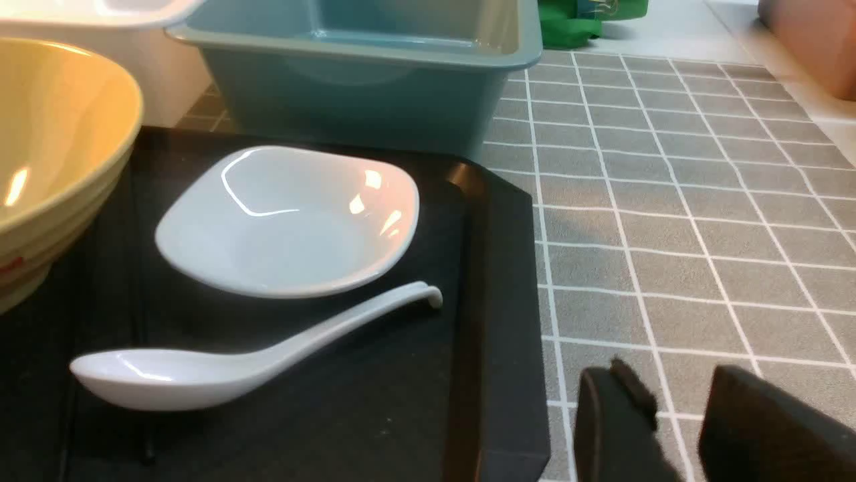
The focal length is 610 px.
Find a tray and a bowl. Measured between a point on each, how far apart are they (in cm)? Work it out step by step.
Tray: pixel (411, 406), depth ≈ 26.7 cm
Bowl: pixel (289, 226), depth ≈ 35.3 cm
Difference in the image plane ≈ 11.1 cm
Depth difference = 35.3 − 26.7 = 8.6 cm
Straight-line distance = √(difference in the image plane² + depth difference²) = √(11.1² + 8.6²) = 14.0 cm
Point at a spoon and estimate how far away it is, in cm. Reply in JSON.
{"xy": [150, 379], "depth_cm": 23.6}
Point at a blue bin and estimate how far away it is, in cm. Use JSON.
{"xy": [366, 72], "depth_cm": 36.5}
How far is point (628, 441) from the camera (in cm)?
8.6
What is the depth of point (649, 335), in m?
0.312
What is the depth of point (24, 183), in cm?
33.5
